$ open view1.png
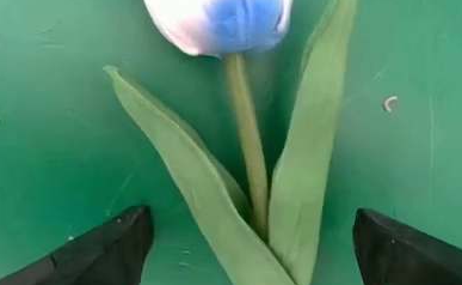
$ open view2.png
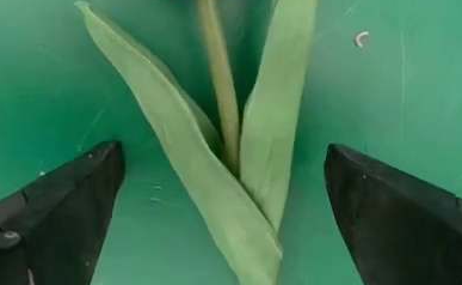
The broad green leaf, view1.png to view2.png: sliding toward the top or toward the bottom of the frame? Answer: Toward the top
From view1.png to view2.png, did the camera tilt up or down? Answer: Down
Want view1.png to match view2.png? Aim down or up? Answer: Down
